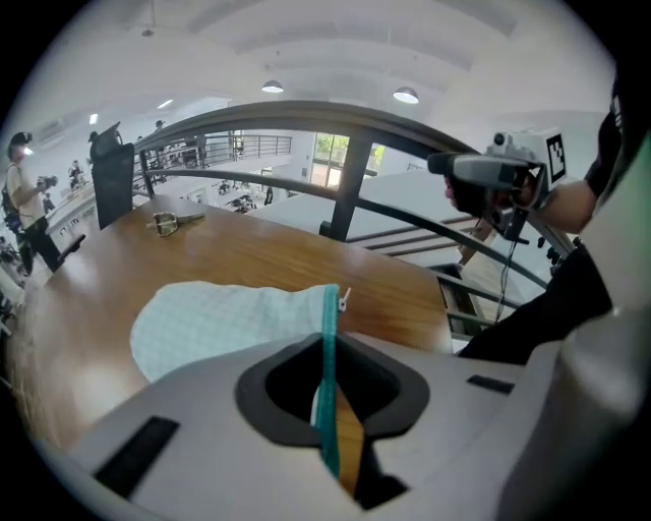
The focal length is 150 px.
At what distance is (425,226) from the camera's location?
40.5 centimetres

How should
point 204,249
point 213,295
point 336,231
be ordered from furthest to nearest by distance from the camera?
point 336,231 > point 204,249 > point 213,295

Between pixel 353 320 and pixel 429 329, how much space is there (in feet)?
0.416

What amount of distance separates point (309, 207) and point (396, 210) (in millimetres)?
1943

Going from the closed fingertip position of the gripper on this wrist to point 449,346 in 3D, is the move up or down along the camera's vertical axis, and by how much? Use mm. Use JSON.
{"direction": "down", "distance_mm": 83}

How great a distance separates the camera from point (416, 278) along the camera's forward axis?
11.17 inches

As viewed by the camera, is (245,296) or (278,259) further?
(278,259)

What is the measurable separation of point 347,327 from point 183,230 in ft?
1.321

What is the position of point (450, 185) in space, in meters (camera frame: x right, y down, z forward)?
(0.169, -0.098, 0.162)

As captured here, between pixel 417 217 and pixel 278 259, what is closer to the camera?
pixel 278 259

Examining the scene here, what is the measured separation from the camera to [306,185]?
43.5 cm

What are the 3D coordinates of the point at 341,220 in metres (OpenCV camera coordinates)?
(0.048, -0.114, 0.460)

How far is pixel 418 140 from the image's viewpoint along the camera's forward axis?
10.39 inches

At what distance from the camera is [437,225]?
0.394 m

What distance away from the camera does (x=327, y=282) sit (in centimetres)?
24.3

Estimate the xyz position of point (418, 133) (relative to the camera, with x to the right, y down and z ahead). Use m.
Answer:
(0.210, -0.280, 0.256)

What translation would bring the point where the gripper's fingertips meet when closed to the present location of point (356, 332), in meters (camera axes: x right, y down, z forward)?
(0.032, 0.044, 0.075)

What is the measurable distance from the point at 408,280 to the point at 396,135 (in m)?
0.322

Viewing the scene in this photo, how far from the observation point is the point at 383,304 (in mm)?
225

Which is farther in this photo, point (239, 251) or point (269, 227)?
point (269, 227)

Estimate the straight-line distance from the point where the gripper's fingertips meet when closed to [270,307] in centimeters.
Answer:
10.4

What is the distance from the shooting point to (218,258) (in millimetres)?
238

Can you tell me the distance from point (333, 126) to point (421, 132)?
0.207 m

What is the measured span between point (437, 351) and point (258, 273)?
0.297 metres

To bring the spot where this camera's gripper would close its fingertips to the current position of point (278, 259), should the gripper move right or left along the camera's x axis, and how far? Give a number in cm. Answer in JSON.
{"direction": "left", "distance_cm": 9.1}

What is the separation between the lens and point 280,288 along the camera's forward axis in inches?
8.56

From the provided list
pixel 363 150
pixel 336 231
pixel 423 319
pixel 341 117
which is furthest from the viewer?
pixel 336 231
